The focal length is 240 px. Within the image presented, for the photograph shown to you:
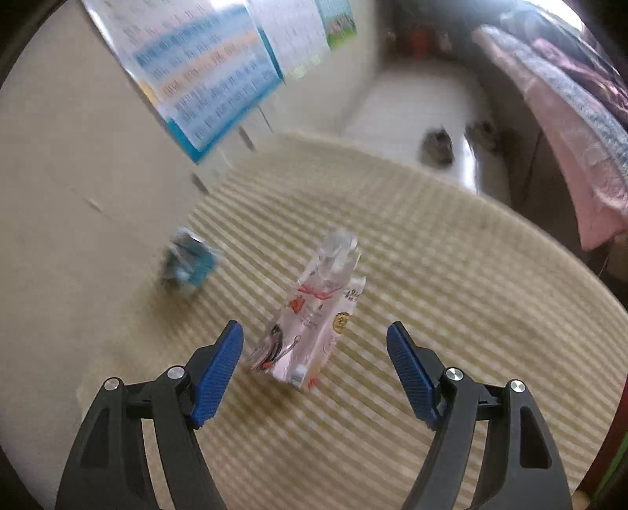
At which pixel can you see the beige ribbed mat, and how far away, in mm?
(451,275), 156 mm

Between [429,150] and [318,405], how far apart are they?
3.081 feet

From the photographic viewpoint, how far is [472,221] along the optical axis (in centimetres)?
16.8

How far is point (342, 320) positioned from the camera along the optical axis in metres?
0.16

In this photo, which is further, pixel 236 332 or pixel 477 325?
pixel 477 325

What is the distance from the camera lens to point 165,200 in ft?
1.32

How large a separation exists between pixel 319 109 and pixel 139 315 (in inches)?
34.83

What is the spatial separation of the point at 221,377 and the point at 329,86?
105.1 cm

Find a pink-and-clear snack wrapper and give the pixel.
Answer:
(314, 314)

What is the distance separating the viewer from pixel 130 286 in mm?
372

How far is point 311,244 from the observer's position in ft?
0.65

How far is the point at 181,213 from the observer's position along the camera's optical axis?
447 mm

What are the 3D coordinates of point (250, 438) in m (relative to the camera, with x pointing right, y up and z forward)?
(-0.047, -0.128, 0.139)

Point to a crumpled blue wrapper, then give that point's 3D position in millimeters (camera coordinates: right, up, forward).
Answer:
(188, 267), at (-105, -2, 183)

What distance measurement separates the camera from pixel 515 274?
0.456 ft

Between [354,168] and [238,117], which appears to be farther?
[238,117]

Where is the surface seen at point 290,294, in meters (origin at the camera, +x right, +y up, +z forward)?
(-0.019, -0.023, 0.183)

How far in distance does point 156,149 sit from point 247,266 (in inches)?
13.77

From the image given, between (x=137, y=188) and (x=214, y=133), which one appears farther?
(x=214, y=133)

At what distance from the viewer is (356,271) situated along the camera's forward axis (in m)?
0.18
